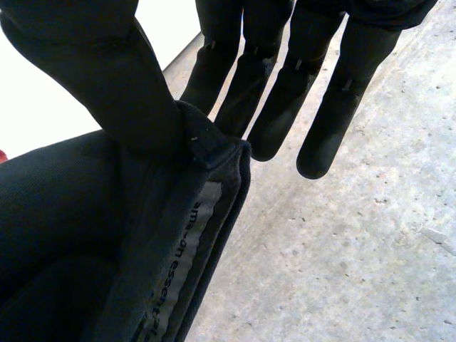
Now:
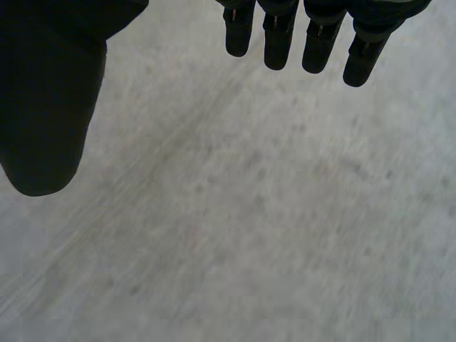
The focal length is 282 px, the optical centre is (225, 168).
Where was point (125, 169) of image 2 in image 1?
[240, 233]
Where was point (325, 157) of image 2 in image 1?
[407, 230]
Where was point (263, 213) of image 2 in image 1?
[347, 276]
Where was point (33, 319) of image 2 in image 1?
[189, 332]
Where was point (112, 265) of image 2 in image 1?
[235, 303]
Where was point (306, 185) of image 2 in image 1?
[386, 255]
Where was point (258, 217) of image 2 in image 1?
[343, 279]
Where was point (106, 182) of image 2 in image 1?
[228, 242]
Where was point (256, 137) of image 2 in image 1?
[343, 209]
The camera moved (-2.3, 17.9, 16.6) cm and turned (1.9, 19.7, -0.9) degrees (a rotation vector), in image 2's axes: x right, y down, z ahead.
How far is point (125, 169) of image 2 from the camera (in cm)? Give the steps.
Match in image 1: (240, 233)
Lens distortion: small
Corrected for the turn = (240, 233) rotated by (-1.9, -19.7, 0.9) degrees = (139, 246)
Shift in y = 246 - 169 = 77 px
Pixels from centre = 246 - 168 = 78 px
Depth = (focal length * move down - pixels from centre * move ahead) / shift = (282 * 17.9 - 78 * 16.6) / 77 = (5047.8 - 1294.8) / 77 = 3753 / 77 = 48.7 cm
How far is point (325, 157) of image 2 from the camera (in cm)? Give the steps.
Match in image 1: (407, 230)
Lens distortion: small
Corrected for the turn = (407, 230) rotated by (-1.9, -19.7, 0.9) degrees = (291, 232)
Shift in y = 232 - 157 = 75 px
Pixels from centre = 232 - 168 = 64 px
Depth = (focal length * move down - pixels from centre * move ahead) / shift = (282 * 17.9 - 64 * 16.6) / 75 = (5047.8 - 1062.4) / 75 = 3985.4 / 75 = 53.1 cm
